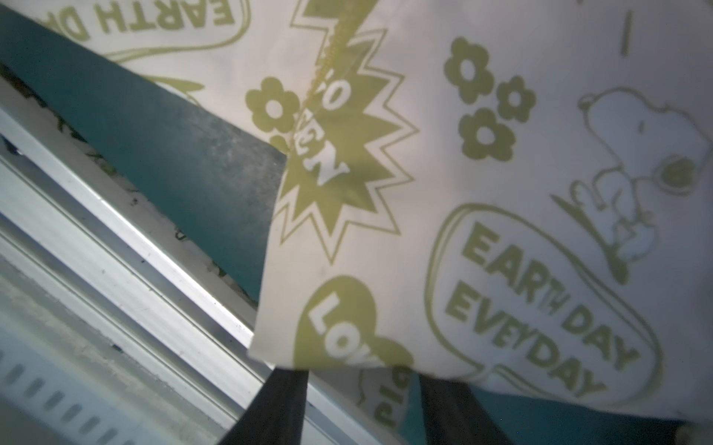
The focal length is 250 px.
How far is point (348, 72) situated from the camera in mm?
77

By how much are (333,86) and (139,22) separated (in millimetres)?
66

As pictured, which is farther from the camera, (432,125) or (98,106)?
(98,106)

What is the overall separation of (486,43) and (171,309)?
0.162m

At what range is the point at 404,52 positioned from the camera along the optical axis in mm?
76

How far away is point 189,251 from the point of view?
0.113 m

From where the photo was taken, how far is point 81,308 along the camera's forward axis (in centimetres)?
11.8

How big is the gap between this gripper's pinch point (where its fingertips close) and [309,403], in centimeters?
6.6

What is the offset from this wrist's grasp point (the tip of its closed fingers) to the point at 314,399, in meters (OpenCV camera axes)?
(-0.022, 0.046, 0.037)

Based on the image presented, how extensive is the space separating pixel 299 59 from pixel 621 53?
9.9 cm

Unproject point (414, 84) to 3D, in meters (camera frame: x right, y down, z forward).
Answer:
(0.017, -0.033, 0.073)

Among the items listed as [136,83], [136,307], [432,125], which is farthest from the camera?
[136,307]

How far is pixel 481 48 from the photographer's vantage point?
75 millimetres

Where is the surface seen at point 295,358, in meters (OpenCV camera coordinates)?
(-0.016, 0.036, 0.062)

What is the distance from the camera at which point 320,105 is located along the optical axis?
77mm

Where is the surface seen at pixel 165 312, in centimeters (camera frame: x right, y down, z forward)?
(-9.1, 4.8, 11.8)

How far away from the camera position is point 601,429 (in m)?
0.136

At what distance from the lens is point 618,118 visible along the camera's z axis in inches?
2.93

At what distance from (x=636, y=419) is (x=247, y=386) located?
0.206m

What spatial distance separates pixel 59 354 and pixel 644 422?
0.303 meters

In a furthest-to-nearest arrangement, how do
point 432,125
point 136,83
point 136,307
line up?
point 136,307 > point 136,83 > point 432,125

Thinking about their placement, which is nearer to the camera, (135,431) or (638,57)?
(638,57)

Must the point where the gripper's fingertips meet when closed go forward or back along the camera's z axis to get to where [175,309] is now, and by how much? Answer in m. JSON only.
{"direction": "forward", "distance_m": 0.023}

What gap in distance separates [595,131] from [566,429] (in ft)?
0.508

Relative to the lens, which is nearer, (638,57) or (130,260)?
(638,57)

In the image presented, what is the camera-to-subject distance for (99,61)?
3.60 inches

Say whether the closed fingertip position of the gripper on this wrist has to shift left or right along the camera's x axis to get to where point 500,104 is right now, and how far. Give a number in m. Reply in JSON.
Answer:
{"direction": "right", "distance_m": 0.044}
